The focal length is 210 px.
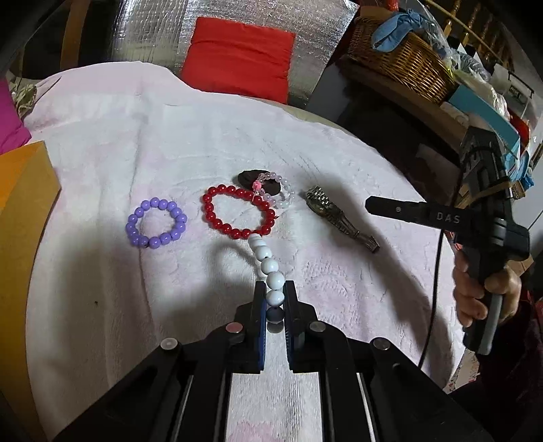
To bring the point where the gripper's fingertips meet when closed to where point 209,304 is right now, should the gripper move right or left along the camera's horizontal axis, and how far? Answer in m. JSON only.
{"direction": "left", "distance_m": 0.044}

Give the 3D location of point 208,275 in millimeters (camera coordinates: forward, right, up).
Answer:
(151, -48, -31)

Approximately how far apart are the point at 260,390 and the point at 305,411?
40mm

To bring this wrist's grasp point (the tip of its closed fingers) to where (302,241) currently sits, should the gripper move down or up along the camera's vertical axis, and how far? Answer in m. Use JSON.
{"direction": "up", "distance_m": 0.027}

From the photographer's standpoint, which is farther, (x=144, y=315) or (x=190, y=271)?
(x=190, y=271)

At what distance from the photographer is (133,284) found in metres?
0.125

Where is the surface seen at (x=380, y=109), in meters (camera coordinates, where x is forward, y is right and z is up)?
(0.781, 0.533, 0.601)

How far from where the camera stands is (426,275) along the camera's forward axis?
0.257 meters

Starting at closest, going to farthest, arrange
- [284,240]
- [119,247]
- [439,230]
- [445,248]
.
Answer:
[119,247] → [284,240] → [445,248] → [439,230]

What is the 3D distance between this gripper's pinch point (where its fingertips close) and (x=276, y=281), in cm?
1.5

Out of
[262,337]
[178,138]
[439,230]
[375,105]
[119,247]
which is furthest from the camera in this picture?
[375,105]

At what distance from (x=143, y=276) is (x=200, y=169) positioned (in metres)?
0.137

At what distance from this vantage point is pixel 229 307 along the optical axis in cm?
14.1

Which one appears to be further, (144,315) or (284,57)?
(284,57)

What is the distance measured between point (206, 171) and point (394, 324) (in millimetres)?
267

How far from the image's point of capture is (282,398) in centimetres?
11.1

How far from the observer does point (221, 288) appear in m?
0.148

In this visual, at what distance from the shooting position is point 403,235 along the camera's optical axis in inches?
11.82

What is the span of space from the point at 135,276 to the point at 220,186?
0.116m

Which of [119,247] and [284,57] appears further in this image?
[284,57]

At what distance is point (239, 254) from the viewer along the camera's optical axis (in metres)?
0.171

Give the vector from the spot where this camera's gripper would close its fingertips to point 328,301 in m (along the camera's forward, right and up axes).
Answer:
(0.040, 0.050, -0.024)

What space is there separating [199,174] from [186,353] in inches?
7.51

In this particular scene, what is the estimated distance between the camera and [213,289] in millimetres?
146

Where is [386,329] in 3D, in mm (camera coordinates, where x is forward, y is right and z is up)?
(171, 116, -97)

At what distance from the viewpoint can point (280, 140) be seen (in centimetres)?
32.8

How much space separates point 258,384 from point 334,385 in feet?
0.306
